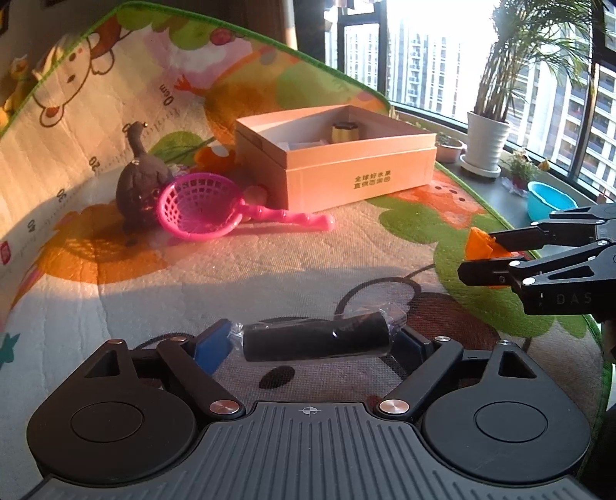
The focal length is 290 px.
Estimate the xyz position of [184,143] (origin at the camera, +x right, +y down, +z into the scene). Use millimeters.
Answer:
(-231, -206, 472)

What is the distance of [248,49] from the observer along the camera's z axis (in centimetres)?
43.0

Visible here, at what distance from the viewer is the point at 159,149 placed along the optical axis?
0.466m

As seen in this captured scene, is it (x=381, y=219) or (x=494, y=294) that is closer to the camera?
(x=494, y=294)

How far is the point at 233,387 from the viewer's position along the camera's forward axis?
0.148 meters

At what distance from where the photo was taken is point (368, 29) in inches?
91.66

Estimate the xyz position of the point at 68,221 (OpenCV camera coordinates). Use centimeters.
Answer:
(-32.5, -4.4, 28.7)

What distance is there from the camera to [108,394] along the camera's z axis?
0.055 m

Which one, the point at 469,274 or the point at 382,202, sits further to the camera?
the point at 382,202

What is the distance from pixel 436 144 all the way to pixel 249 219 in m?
1.994

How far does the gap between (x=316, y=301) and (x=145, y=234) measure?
7.76 inches

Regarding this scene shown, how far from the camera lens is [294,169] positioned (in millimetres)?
252

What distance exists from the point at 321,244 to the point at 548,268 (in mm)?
181

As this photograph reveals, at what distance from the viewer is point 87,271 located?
219mm

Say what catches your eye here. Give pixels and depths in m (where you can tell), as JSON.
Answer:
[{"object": "black wrapped cylinder", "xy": [316, 342], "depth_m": 0.123}, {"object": "pink toy net scoop", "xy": [200, 205]}, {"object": "colourful play mat", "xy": [269, 262], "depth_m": 0.234}, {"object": "open cardboard box", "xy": [357, 175], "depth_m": 0.284}, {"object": "blue basin", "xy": [548, 200]}, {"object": "dark plush bird", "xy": [137, 180], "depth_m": 0.239}]

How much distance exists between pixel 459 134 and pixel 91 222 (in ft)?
7.785

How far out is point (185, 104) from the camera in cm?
45.9

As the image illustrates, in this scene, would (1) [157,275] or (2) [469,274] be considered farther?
(1) [157,275]
